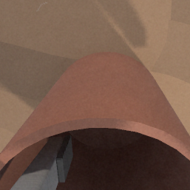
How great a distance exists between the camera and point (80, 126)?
0.06 m

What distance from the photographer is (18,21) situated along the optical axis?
16.1 cm

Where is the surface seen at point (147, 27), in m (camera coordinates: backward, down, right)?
(-0.155, -0.046, 0.037)

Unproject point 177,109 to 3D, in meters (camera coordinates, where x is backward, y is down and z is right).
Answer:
(-0.174, 0.011, 0.065)

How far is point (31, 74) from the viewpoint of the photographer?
0.17m

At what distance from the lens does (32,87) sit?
0.580 ft

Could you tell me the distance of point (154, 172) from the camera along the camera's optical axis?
135 mm

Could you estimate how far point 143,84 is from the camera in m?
0.10

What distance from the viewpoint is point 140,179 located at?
0.465ft

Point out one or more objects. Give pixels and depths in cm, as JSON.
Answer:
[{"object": "mug", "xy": [110, 157], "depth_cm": 17.5}]

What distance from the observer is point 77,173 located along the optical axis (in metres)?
0.15
